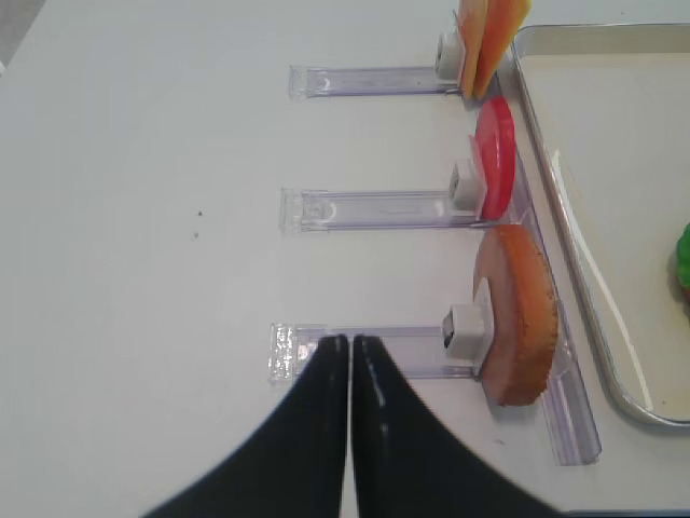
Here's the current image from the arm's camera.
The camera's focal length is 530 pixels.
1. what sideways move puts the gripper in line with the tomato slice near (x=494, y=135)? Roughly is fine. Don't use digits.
right by nine centimetres
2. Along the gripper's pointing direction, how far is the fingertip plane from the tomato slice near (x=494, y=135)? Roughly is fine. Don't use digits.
twenty-three centimetres
